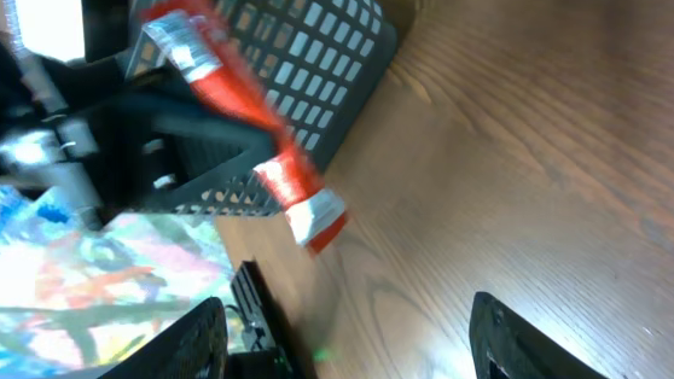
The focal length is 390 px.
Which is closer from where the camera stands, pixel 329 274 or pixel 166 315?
pixel 329 274

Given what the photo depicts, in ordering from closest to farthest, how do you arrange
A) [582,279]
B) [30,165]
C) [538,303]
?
[30,165]
[582,279]
[538,303]

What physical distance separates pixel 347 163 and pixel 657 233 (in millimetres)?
358

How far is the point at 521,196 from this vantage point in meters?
0.358

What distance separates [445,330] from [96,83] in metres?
0.359

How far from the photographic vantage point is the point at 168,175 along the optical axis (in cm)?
21.1

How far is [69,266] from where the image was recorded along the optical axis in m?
0.938

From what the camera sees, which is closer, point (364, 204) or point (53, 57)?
point (53, 57)

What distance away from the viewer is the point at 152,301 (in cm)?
111.2

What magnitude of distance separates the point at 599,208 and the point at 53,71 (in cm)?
37.9

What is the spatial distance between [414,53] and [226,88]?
350mm

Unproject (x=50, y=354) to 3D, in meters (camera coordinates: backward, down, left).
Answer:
(-1.040, 0.437, 0.759)

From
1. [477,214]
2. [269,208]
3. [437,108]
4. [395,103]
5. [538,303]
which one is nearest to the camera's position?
[538,303]

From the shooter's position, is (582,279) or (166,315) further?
(166,315)

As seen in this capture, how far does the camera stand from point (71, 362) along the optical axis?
1081 millimetres

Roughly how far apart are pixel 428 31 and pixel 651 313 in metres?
0.371

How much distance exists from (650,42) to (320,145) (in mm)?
373

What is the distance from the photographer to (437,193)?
1.407 feet

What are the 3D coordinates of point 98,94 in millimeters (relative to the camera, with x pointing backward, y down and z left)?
(-217, -53, 132)

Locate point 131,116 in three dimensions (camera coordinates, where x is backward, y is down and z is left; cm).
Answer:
(-19.1, -3.6, 10.0)

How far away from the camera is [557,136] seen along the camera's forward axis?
1.128 feet

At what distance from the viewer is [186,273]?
1.116 meters

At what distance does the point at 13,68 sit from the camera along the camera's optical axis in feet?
0.714
